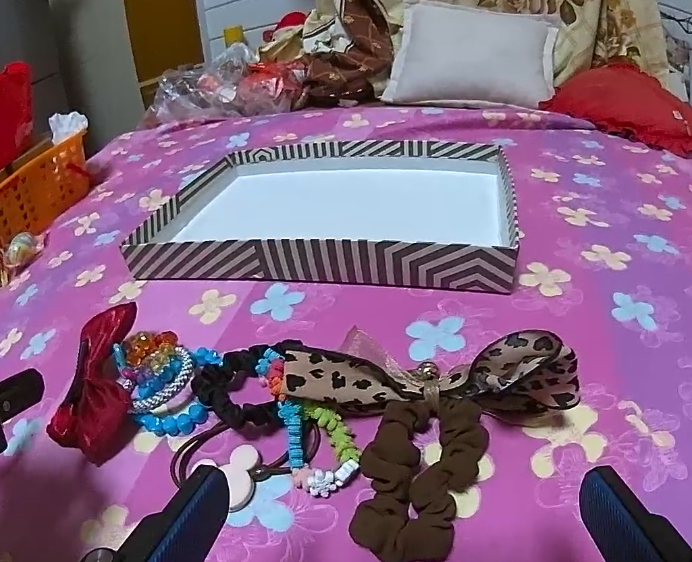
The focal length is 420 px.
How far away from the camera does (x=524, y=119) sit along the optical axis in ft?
1.939

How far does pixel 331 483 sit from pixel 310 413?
0.037 meters

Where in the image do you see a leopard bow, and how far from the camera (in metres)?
(462, 379), 0.185 metres

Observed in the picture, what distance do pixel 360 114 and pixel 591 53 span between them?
2.236 ft

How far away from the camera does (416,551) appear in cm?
13.2

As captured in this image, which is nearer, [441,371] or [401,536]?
[401,536]

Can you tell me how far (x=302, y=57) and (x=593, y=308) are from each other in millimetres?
1062

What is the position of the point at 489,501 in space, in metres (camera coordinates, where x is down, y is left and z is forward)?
(0.095, -0.062, 0.155)

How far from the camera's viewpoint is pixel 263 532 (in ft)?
0.517

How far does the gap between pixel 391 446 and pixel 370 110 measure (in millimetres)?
680

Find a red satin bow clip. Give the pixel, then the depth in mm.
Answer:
[96, 392], 214 mm

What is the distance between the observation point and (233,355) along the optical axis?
0.232 m

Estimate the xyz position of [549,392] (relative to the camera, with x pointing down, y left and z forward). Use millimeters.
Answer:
(48, -91, 166)

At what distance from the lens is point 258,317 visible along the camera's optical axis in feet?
0.930

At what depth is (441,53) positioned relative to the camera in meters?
0.910

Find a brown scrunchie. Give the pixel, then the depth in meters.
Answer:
(418,490), 0.152 meters

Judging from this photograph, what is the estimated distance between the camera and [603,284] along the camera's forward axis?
26.8 centimetres

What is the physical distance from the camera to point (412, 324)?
0.257m

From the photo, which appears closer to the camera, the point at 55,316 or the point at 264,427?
the point at 264,427

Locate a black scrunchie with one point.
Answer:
(227, 383)

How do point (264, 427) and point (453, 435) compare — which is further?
point (264, 427)
